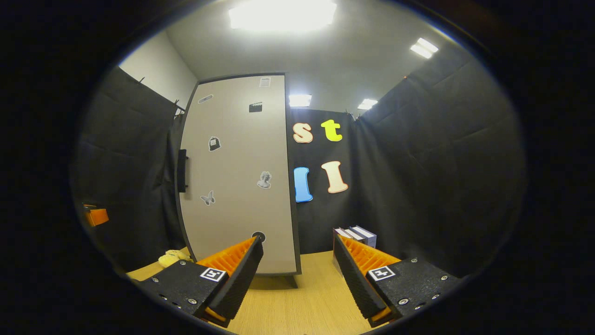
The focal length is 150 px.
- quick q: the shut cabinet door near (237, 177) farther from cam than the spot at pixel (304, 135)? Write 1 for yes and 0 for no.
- 0
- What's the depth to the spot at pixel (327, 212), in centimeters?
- about 113.5 cm
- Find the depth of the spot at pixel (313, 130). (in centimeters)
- about 140.8 cm
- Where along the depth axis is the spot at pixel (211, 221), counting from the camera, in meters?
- about 0.424 m
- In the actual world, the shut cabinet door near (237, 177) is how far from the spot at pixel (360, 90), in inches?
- about 120.7 in
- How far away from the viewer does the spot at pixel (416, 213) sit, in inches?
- about 25.0 in
